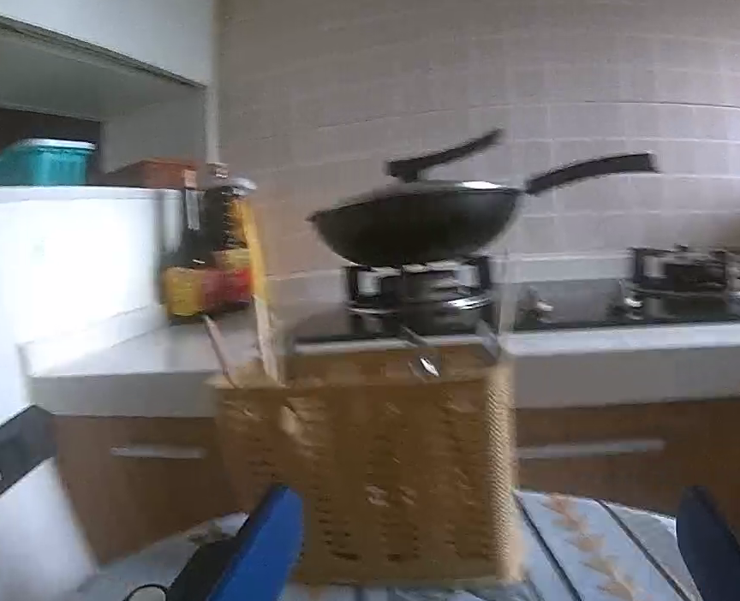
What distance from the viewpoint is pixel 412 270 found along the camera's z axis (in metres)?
0.75

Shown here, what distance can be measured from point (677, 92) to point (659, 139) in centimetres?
11.3

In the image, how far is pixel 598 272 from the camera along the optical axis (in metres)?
0.95

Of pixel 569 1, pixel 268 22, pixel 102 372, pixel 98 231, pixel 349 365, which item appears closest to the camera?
pixel 349 365

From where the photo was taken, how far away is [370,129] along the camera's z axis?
1057mm

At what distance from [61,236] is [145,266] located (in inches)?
8.54

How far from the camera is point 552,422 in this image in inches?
17.63

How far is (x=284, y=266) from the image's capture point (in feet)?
3.75

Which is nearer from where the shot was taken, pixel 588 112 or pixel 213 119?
pixel 588 112

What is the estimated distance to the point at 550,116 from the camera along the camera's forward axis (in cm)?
95.7

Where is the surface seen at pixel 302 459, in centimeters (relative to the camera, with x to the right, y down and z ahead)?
(-4.4, 9.5, 31.3)

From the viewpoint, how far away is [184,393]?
54.0 centimetres

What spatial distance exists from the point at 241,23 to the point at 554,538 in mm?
1218

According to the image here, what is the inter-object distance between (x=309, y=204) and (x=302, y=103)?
22.4cm

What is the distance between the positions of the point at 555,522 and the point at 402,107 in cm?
88.9

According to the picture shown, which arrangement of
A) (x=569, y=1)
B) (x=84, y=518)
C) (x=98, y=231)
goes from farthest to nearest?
(x=569, y=1), (x=98, y=231), (x=84, y=518)

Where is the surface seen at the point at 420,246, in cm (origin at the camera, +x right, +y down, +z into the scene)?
(6.6, -7.2, 69.2)

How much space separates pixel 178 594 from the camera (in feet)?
0.25

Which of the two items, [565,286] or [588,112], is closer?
[565,286]

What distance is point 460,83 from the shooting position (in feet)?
3.27

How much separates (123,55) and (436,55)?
0.62m

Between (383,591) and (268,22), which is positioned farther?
(268,22)

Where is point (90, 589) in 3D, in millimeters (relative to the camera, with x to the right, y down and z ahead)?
(-244, 218, 339)
